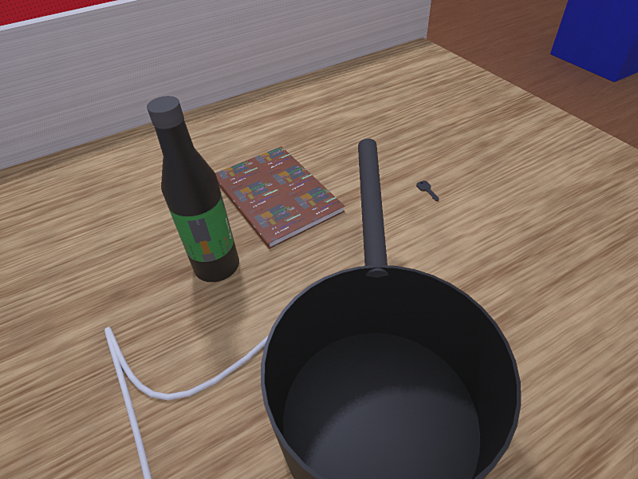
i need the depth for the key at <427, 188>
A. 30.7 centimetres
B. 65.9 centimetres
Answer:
B.
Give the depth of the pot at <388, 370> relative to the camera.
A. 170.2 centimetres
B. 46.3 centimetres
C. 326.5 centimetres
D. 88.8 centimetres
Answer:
B.
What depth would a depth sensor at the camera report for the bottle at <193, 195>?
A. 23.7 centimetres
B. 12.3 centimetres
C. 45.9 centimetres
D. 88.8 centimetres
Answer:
C.
